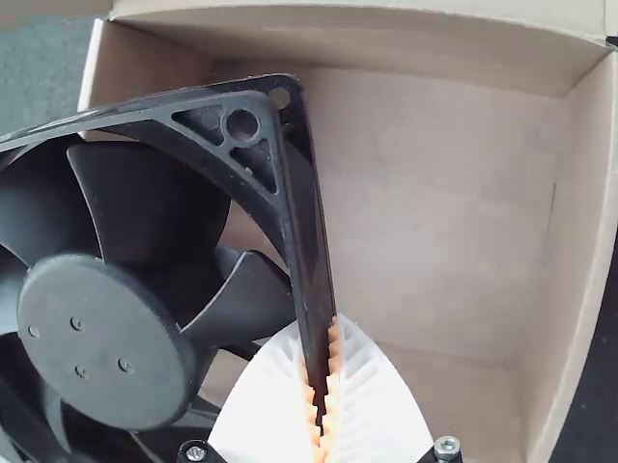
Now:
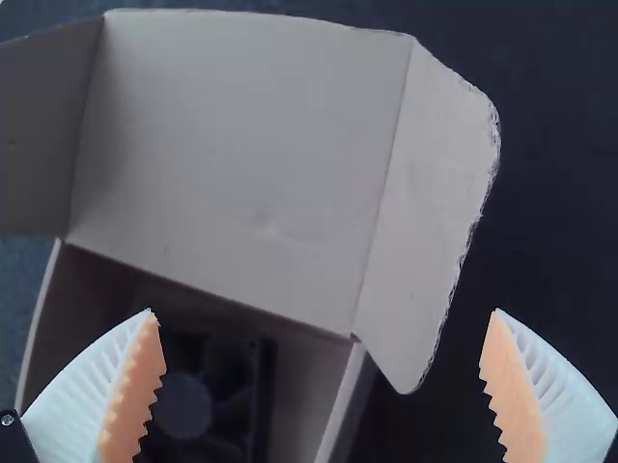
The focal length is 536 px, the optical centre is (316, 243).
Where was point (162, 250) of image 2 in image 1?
out of view
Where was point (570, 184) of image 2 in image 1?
out of view
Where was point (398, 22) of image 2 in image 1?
out of view
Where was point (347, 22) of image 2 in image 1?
out of view
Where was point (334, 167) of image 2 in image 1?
out of view
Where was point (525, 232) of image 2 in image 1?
out of view
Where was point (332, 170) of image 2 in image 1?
out of view
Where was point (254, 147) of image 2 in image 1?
out of view
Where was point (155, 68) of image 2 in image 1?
out of view
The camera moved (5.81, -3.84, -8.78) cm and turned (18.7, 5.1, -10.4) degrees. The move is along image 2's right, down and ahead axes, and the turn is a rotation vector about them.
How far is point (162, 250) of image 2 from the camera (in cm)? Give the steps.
In image 1: out of view, so can't triangulate
Depth by eye ≈ 23.8 cm
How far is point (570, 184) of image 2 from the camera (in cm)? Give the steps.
In image 1: out of view, so can't triangulate
Depth by eye ≈ 29.5 cm
